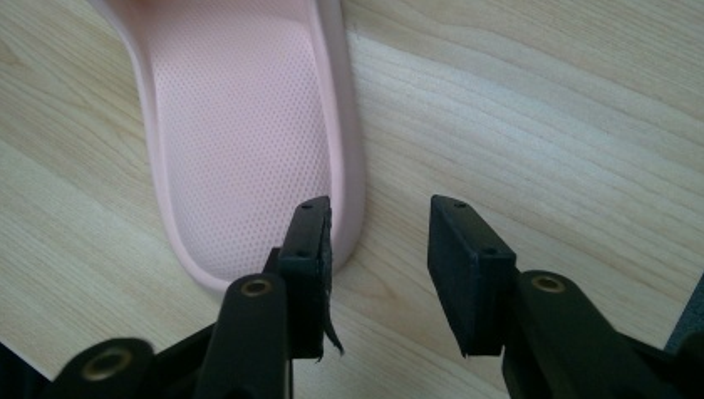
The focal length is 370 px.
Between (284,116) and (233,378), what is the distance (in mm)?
111

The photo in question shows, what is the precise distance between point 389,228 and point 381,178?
23 millimetres

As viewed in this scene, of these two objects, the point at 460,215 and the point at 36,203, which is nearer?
the point at 460,215

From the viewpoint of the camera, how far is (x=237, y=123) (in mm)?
146

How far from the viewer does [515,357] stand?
67 mm

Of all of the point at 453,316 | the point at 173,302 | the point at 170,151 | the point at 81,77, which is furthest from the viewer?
the point at 81,77

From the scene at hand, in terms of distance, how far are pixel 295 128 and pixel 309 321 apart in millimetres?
89

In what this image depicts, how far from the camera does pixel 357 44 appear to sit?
0.577 ft

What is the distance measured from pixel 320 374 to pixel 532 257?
0.341ft

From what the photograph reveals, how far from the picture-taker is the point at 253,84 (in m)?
0.148

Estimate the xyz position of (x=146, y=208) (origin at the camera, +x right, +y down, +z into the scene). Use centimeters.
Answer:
(-10.1, 0.4, 17.8)

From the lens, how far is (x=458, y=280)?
78 millimetres

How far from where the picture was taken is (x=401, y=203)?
0.538 ft

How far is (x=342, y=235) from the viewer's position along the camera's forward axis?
0.465 ft

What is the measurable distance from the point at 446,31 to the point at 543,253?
111 millimetres

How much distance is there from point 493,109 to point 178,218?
0.143 m

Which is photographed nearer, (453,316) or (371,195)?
(453,316)

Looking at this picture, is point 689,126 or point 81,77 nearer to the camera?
point 689,126

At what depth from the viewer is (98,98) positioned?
7.43 inches

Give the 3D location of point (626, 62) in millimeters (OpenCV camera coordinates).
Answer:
(122, -61, 160)

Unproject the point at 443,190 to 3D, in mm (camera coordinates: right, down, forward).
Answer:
(41, -4, 163)

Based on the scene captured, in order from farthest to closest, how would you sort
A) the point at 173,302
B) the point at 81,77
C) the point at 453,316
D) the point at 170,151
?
1. the point at 81,77
2. the point at 173,302
3. the point at 170,151
4. the point at 453,316

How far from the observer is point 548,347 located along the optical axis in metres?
0.054
